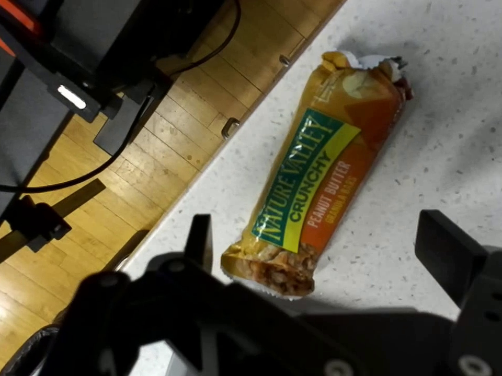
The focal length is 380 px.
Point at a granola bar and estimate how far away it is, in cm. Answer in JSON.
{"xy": [310, 177], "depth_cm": 17.3}
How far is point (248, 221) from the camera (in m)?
0.195
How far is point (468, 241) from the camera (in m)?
0.125
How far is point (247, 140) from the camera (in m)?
0.196
